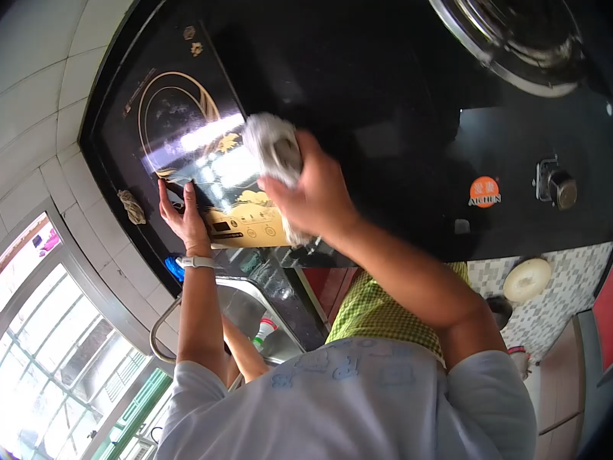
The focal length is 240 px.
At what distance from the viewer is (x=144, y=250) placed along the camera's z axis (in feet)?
2.332

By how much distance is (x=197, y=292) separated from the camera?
0.358 meters

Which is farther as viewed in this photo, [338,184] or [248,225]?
[248,225]

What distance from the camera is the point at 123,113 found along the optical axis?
1.049 ft

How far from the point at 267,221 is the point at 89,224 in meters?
0.683

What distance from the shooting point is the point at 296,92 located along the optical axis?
2.821 feet

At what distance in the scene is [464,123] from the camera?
1.502 feet

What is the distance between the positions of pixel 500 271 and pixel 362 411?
4.489 ft

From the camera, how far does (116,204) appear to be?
62.0 cm

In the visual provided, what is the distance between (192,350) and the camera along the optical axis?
0.302m

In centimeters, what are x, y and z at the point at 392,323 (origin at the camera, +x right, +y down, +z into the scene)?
(15.1, 16.1, 36.9)

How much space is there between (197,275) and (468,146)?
644 mm

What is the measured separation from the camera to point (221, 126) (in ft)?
0.883

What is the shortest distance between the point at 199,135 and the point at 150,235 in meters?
0.601

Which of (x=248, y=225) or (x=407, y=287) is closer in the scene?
(x=407, y=287)

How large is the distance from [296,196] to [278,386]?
20.3cm

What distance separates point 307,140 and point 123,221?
2.523 feet

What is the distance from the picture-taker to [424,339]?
0.321 meters

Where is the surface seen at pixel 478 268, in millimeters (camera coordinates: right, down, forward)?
(986, 215, 1075)

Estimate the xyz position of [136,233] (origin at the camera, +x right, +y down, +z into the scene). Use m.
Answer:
(-0.609, 0.012, 0.692)
